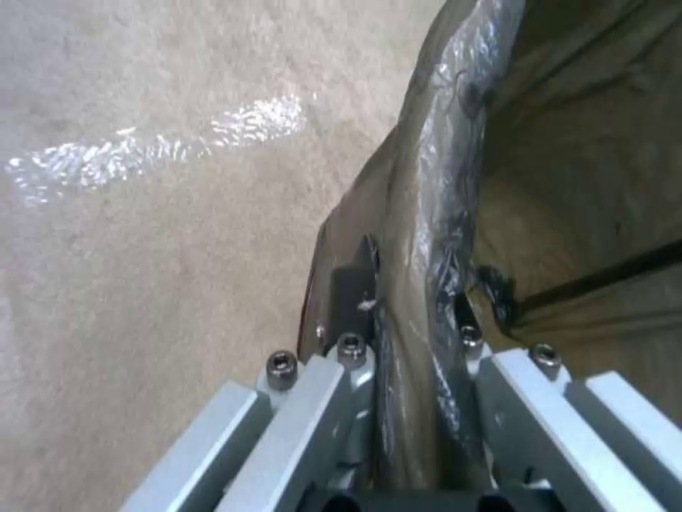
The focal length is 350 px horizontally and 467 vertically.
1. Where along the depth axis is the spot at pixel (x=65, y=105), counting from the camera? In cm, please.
Close to 37.3cm.
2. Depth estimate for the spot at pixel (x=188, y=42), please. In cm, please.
Looks like 45.7cm.
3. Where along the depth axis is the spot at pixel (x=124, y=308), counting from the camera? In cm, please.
34.0cm or so.
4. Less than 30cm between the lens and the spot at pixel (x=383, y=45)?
no
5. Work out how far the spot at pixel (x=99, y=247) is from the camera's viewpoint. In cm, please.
34.9cm.
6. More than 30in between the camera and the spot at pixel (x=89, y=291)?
no
